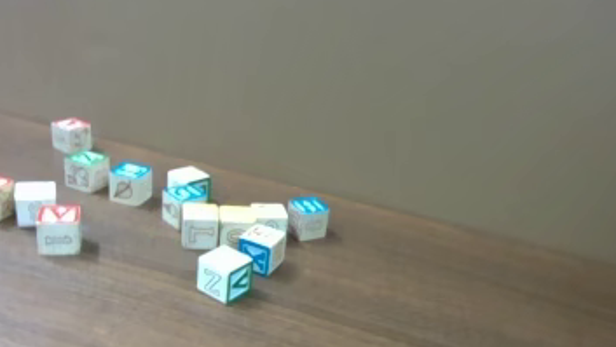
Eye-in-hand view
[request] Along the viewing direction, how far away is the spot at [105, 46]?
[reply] 684 millimetres
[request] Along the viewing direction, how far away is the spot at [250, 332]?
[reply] 405 millimetres
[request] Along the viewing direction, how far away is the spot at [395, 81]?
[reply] 597 millimetres
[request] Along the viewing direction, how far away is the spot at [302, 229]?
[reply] 541 millimetres
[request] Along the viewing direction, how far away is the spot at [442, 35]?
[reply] 569 millimetres
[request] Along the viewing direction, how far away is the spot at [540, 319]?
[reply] 466 millimetres
